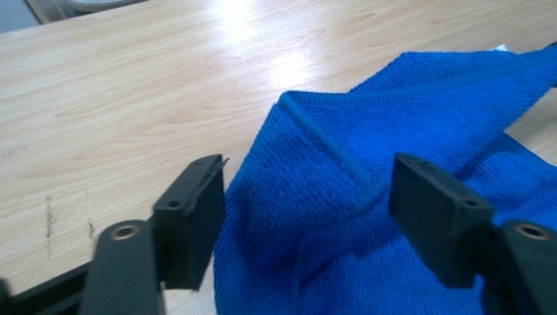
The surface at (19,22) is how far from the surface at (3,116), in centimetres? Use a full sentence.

The surface at (3,116) and the surface at (19,22) sit about 122.7 cm from each other.

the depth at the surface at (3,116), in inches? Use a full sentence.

The surface at (3,116) sits 8.6 in from the camera.

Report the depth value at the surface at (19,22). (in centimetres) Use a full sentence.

The surface at (19,22) is at a depth of 106.1 cm.

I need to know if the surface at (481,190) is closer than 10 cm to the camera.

nope

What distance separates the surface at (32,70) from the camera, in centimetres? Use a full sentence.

Seen from the camera, the surface at (32,70) lies at a depth of 26.0 cm.

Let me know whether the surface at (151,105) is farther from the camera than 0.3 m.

nope

